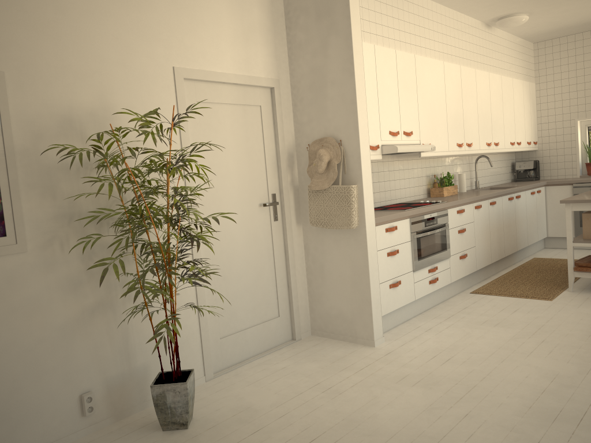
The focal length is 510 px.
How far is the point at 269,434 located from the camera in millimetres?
2604

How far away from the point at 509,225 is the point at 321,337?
10.1ft

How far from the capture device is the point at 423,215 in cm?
439

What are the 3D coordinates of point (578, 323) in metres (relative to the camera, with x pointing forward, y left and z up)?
(3.89, -2.15, -0.80)

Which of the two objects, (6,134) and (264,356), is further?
(264,356)

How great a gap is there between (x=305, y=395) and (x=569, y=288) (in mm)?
3087

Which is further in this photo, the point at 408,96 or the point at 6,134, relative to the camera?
the point at 408,96

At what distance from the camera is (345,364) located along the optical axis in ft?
11.3

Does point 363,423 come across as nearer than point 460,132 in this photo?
Yes

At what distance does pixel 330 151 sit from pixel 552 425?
7.22 ft

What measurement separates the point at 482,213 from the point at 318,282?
2.28 metres

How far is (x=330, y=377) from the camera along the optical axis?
326 cm

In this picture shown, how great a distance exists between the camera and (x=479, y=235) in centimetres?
531

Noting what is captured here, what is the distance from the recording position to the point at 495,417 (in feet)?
8.46

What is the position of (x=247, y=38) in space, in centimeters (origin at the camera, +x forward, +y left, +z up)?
(366, 34, 128)

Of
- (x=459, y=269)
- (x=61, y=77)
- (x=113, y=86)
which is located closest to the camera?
(x=61, y=77)

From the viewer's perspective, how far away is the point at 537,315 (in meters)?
4.17

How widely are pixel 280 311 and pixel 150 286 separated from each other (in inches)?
56.6

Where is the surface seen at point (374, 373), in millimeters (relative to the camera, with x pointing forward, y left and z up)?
(3260, -505, -993)

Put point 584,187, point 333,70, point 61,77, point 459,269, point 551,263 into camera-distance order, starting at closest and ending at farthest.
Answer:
point 61,77 → point 333,70 → point 459,269 → point 551,263 → point 584,187

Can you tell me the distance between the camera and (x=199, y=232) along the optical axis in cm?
273

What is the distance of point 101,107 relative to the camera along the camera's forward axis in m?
2.84

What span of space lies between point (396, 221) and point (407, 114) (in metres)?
1.16
